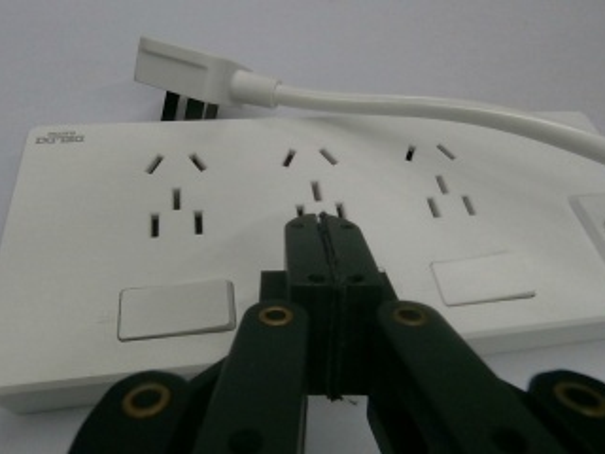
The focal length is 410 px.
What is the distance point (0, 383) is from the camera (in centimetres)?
9.1

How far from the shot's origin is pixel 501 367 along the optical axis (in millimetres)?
133

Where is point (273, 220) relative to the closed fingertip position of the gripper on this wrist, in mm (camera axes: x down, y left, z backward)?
(-10, 11, -11)

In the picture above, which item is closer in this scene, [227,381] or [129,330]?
[227,381]

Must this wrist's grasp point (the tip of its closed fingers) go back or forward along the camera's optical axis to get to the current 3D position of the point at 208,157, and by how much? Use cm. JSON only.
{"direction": "forward", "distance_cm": 2.1}

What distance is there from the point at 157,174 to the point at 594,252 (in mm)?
142

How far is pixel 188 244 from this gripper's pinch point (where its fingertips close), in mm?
35

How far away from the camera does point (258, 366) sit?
2.40 inches

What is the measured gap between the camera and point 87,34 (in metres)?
0.197

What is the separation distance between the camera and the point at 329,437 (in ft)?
0.379

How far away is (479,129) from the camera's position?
0.160 m

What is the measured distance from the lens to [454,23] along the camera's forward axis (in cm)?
24.3

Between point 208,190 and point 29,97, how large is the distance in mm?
109

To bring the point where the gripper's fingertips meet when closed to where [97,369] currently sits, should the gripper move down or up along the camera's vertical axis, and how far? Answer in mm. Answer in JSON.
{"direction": "down", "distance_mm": 27}

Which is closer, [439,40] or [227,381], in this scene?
[227,381]

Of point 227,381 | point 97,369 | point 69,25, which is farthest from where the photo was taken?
point 69,25

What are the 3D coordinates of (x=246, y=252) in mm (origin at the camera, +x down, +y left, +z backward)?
(7, 16, -118)

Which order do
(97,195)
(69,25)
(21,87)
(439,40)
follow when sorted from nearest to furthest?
(97,195) < (21,87) < (69,25) < (439,40)

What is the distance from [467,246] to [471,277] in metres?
0.011

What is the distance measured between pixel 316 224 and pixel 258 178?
0.035 m

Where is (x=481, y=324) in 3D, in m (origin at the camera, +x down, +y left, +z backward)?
(0.027, -0.050, -0.117)

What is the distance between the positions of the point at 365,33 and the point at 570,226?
14.6 cm

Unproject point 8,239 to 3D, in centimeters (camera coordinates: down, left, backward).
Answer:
(0.3, 8.2, -10.9)

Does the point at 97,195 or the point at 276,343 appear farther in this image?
the point at 97,195

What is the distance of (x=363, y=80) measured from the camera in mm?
205

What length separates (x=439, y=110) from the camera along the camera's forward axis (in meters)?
0.133

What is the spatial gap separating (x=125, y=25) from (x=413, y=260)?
0.186 meters
